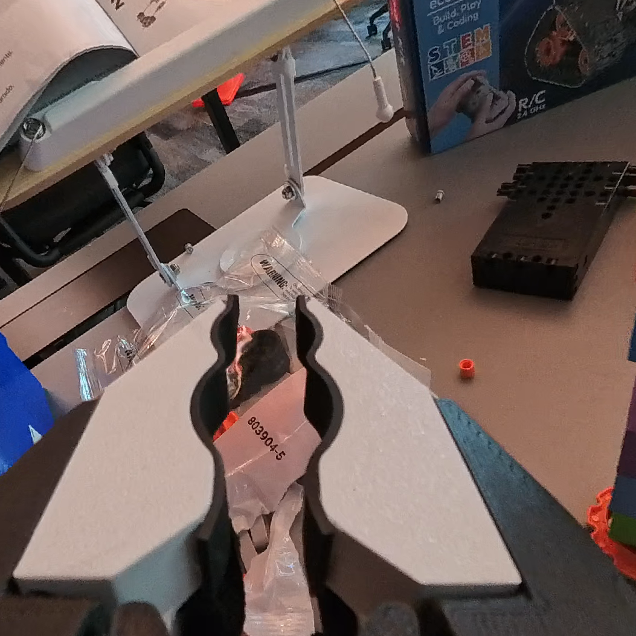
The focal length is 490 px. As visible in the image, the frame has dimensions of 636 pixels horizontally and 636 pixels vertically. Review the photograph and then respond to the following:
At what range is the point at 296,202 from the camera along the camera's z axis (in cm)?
46.0

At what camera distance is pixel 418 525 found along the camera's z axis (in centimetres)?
7.0

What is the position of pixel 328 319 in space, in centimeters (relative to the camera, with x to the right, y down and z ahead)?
(0.2, 0.1, 12.1)

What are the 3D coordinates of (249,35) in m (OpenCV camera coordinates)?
(-0.042, -0.162, 0.294)

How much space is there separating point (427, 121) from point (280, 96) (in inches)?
5.39

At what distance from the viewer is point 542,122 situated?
1.461 feet

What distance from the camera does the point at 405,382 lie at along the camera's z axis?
0.100 metres

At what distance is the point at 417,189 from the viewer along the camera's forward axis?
1.416ft

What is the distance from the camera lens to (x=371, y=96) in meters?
0.610

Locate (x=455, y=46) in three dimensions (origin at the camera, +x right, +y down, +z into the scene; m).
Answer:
(0.102, -0.205, 0.403)

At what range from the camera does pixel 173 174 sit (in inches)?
106.32

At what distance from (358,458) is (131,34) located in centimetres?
29.1

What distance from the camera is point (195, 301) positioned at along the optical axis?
336 mm

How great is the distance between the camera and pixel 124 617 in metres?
0.054
